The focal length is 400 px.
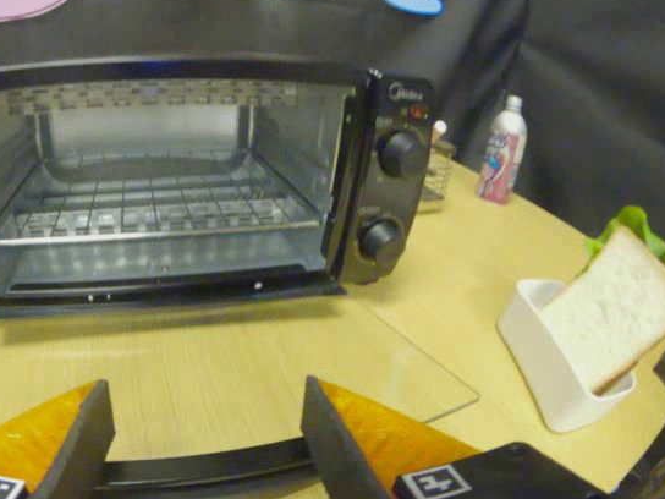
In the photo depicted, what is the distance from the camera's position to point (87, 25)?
45.9 cm

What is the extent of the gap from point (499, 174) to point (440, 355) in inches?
17.69

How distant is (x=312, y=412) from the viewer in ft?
0.439

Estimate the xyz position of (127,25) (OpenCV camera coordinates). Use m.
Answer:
(-0.303, -0.426, 0.492)

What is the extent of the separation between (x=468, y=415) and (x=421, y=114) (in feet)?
0.724

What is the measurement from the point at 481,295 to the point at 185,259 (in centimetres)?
27.2

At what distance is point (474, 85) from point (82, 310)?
100.3 centimetres

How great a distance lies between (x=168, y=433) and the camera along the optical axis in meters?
0.180

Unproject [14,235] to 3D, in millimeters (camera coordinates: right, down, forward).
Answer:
(-204, -9, 201)

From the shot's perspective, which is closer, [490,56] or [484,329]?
[484,329]

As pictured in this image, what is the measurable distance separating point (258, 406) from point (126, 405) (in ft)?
0.249

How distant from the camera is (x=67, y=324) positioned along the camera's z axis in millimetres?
231

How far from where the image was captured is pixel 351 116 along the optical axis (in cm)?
23.2

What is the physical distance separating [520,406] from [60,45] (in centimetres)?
78.2

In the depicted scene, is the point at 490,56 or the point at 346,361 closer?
the point at 346,361

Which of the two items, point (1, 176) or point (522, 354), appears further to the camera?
point (522, 354)

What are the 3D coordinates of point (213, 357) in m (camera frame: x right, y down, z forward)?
(-0.073, 0.082, 0.243)

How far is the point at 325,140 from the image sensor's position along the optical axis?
258 mm

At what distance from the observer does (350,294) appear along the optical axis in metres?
0.348

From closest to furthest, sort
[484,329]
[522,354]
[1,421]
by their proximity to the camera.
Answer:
[1,421] → [522,354] → [484,329]

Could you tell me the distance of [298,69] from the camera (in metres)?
0.198

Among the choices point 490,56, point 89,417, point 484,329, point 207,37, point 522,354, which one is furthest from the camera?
point 490,56

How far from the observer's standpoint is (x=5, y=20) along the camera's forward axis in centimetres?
38.0
